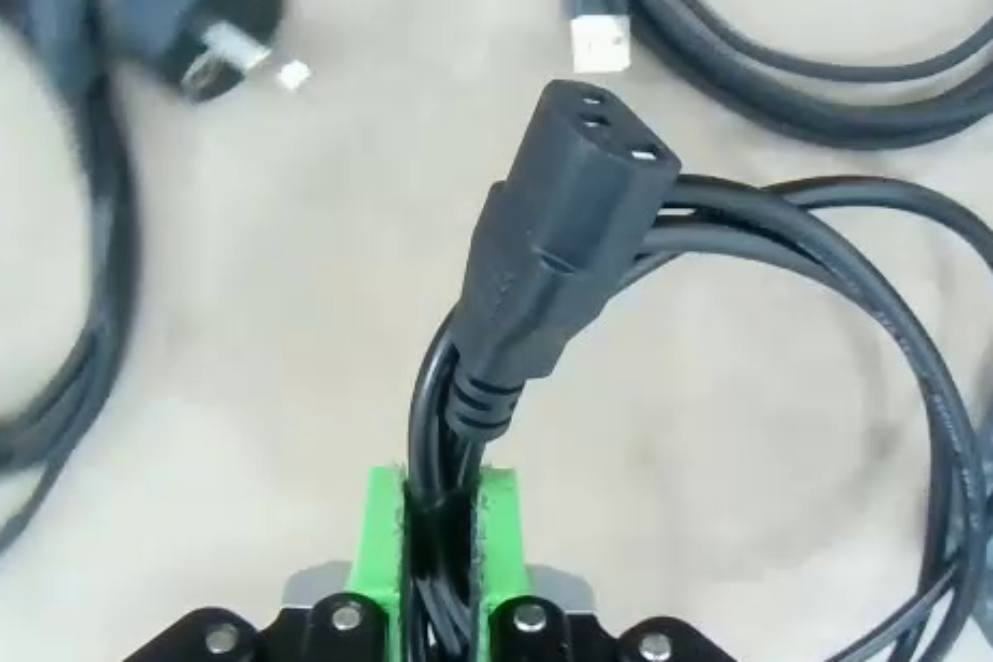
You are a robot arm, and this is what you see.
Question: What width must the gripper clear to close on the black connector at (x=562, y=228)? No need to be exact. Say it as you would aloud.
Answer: two centimetres

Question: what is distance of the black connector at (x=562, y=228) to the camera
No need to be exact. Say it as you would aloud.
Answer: ten centimetres

